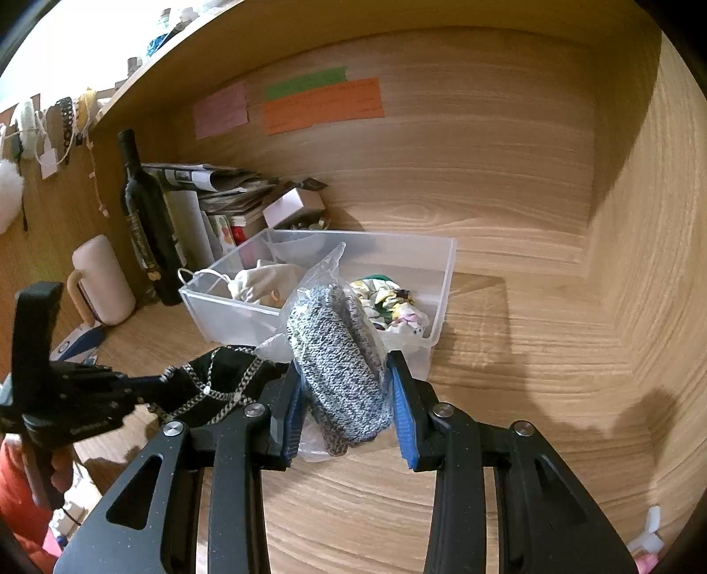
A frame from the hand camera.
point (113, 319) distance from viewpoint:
342 mm
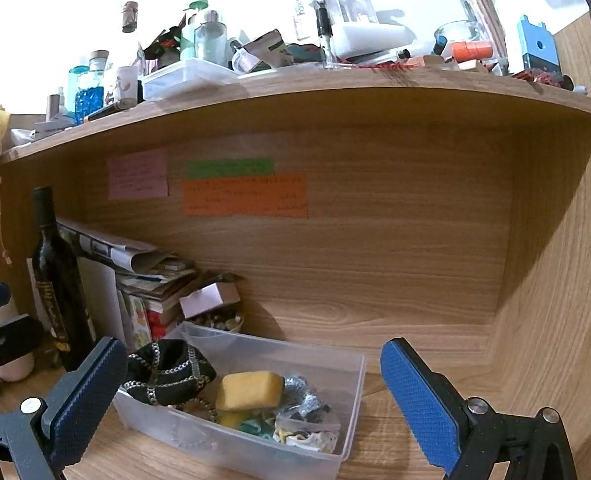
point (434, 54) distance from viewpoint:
181 mm
